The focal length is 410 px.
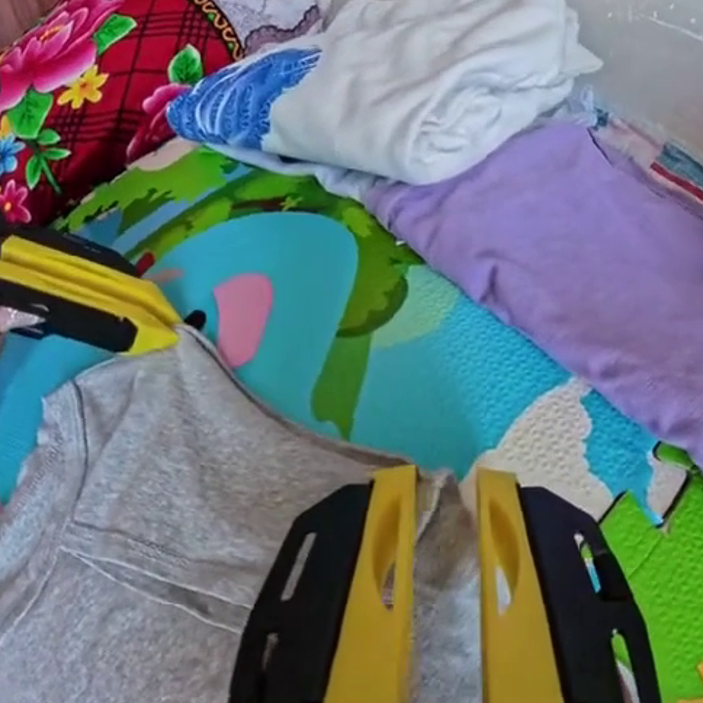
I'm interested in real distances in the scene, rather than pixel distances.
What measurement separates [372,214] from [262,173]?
18.9 cm

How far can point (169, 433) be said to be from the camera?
0.280m

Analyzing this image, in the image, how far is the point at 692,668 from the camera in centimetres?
12.2

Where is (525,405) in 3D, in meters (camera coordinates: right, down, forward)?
(0.111, 0.032, 0.248)

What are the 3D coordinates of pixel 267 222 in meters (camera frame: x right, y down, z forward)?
(-0.087, -0.133, 0.425)

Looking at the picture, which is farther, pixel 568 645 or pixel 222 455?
pixel 222 455

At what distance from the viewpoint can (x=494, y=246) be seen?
0.972 ft

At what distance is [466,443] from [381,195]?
230mm

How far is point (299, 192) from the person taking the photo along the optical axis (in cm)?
45.1

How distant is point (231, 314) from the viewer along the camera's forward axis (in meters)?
0.353

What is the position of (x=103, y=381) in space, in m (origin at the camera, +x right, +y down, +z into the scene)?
(-0.211, 0.012, 0.326)

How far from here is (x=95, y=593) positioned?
0.723 ft

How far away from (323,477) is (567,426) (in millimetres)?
157

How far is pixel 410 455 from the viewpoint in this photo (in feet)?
0.793

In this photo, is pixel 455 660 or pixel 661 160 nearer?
pixel 455 660

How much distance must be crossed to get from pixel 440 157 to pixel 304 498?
0.278 m

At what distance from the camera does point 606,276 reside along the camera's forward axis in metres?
0.265

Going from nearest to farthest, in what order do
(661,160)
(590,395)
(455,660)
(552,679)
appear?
(552,679)
(455,660)
(590,395)
(661,160)

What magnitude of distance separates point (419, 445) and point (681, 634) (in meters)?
0.199

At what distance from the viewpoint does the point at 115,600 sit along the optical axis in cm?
21.4

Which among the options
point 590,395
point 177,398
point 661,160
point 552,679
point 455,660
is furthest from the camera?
point 661,160

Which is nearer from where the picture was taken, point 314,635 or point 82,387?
point 314,635

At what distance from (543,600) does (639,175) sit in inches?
17.53
